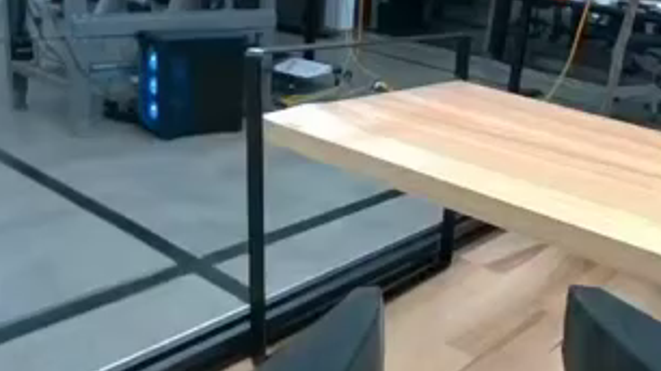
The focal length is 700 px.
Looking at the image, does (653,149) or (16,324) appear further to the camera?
(16,324)

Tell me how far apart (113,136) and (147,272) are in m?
1.423

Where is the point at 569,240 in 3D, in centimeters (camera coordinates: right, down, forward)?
(9.3, 2.1, 26.3)

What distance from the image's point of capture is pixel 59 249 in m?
2.441

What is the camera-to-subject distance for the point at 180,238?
2.592 m

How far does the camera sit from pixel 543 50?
4.400 m

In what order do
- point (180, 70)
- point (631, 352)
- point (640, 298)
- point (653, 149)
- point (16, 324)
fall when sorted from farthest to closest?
point (180, 70), point (16, 324), point (640, 298), point (653, 149), point (631, 352)

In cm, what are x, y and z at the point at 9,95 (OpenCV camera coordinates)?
(-169.8, -47.8, 397.2)

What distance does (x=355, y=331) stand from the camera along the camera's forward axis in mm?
87

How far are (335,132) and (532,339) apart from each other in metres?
0.216

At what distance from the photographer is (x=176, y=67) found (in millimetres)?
3514

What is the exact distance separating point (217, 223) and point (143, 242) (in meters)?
0.305

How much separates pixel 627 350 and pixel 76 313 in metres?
2.156

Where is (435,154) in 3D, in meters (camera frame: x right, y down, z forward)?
(0.051, -0.015, 0.333)

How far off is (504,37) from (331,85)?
1.344 meters

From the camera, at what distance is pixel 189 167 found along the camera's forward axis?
3.300m

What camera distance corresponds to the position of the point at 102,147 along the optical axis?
3434 mm

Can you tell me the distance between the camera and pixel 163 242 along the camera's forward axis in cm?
254.4

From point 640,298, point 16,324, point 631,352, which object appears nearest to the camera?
point 631,352

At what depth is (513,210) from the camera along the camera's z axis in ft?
0.913

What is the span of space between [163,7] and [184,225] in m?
1.480

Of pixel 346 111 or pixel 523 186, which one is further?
pixel 346 111
